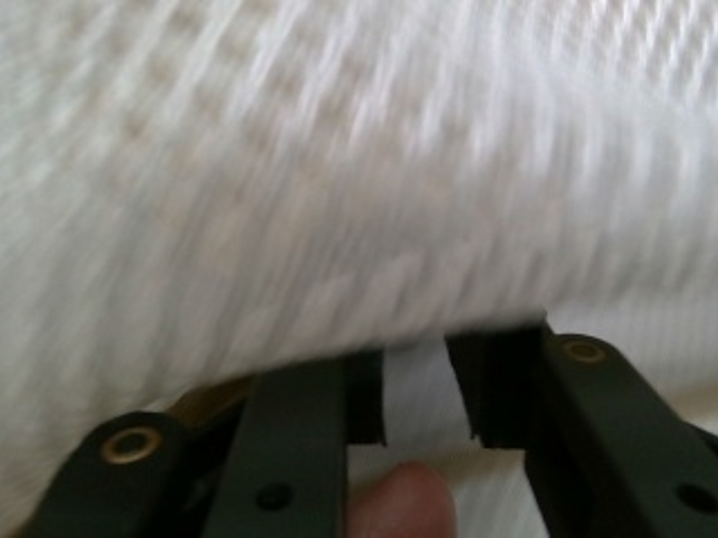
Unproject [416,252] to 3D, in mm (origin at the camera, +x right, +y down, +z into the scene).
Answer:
(11, -3, 92)

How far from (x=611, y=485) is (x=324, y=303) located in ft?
0.174

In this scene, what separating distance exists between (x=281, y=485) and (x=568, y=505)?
0.125ft

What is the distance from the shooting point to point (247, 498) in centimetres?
4.9

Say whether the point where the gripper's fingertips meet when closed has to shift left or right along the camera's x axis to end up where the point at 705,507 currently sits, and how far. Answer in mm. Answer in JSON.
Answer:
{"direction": "right", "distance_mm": 22}

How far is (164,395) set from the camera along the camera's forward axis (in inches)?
3.57

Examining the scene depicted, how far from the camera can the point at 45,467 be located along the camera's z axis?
93 millimetres

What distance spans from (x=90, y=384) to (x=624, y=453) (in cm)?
9.0

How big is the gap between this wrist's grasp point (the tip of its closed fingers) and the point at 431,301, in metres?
0.022

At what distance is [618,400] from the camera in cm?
6.1

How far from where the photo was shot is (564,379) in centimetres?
6.6

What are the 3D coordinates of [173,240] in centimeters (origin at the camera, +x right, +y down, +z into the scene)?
(-3.6, -0.6, 9.6)

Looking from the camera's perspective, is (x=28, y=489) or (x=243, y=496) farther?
(x=28, y=489)

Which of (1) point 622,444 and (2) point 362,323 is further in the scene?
(2) point 362,323

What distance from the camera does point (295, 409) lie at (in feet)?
0.214

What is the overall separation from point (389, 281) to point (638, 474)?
0.168 feet

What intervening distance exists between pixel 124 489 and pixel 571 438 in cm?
5.3

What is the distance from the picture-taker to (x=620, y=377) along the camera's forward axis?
0.066m

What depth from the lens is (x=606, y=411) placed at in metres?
0.059

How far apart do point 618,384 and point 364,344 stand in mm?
42

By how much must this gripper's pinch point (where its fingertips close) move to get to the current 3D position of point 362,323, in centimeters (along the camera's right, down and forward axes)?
(-1.1, 0.2, -2.4)

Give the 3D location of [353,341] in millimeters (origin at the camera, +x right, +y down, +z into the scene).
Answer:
(-1, 13, 89)

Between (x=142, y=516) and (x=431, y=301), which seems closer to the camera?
(x=142, y=516)

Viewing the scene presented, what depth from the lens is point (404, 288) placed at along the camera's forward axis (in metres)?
0.091
